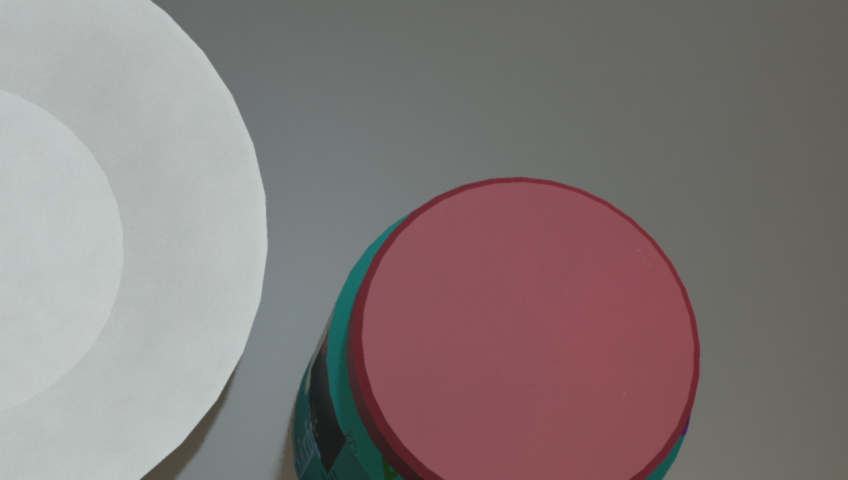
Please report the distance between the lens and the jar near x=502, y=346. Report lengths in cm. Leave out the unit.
58.1
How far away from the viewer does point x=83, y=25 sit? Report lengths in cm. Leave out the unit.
67.8
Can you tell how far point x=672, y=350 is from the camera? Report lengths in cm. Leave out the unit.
58.8
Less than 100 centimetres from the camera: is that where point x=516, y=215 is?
yes
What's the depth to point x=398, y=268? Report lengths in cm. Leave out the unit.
58.3
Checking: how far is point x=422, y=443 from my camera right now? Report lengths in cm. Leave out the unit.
57.1
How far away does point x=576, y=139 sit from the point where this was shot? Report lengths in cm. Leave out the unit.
70.9
